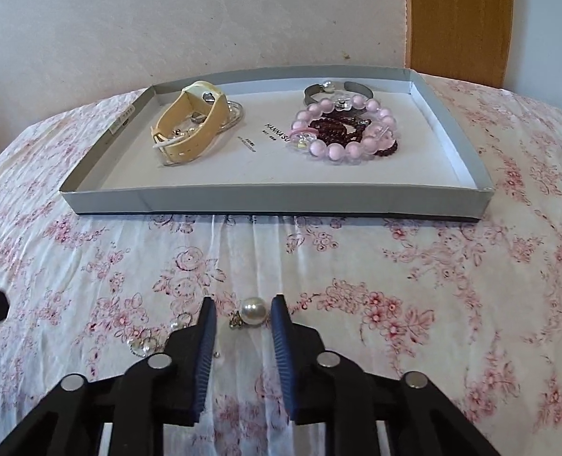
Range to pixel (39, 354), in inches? 4.7 in
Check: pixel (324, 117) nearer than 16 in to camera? yep
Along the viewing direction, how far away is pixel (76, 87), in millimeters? 376 mm
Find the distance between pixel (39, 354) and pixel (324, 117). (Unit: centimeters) 27.0 cm
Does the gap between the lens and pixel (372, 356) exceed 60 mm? yep
